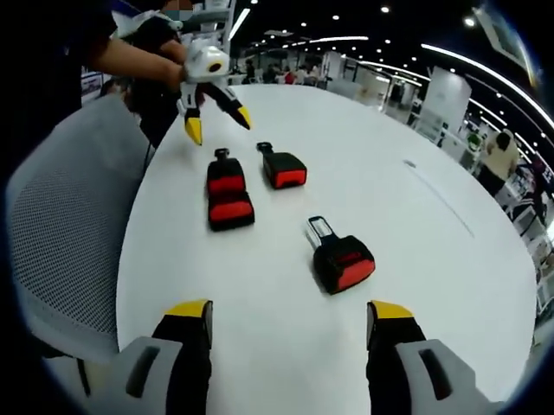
Prompt: Which one's further back, the spot at pixel x=236, y=233 or the spot at pixel x=235, y=365?
A. the spot at pixel x=235, y=365
B. the spot at pixel x=236, y=233
Response: B. the spot at pixel x=236, y=233

Prompt: Would the spot at pixel x=319, y=354 be farther from the viewpoint than the spot at pixel x=234, y=237?
A. Yes
B. No
Response: B. No

Prompt: Can you tell how far the spot at pixel x=254, y=309 is from the camera?
A. 69 millimeters
B. 146 millimeters
Response: B. 146 millimeters

Prompt: Give the depth of the spot at pixel x=139, y=309 relative to the camera.
A. 191 millimeters
B. 123 millimeters
Response: B. 123 millimeters

Prompt: Estimate how far from the lens the spot at pixel x=358, y=213 is.
A. 241 millimeters
B. 110 millimeters
Response: A. 241 millimeters

Prompt: how far is it the spot at pixel x=139, y=309 to the spot at pixel x=235, y=365
A. 225 millimeters
B. 109 millimeters
Response: B. 109 millimeters

Prompt: How distant is the spot at pixel x=234, y=237 from the spot at pixel x=358, y=213?
A. 77 millimeters
B. 36 millimeters
C. 167 millimeters
Response: C. 167 millimeters

